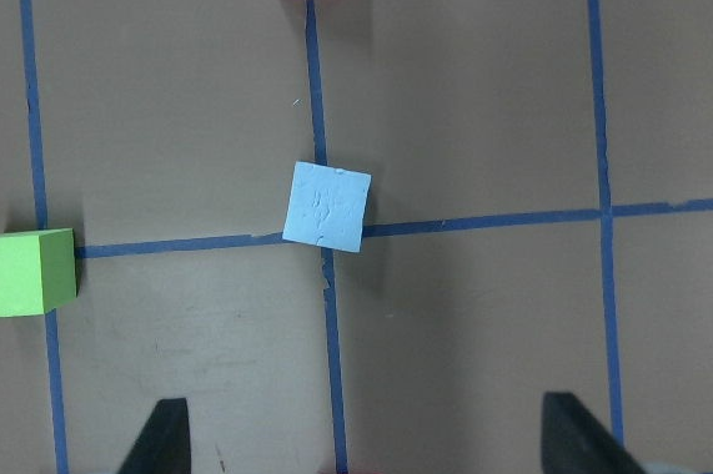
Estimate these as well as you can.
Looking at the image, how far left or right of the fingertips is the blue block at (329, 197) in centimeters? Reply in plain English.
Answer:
I'd say 0.5 centimeters to the left.
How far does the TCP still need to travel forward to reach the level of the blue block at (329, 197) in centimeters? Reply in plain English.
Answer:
27.7 centimeters from the fingertips.
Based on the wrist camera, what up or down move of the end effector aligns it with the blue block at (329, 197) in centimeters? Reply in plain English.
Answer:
Jog 2.9 centimeters up.
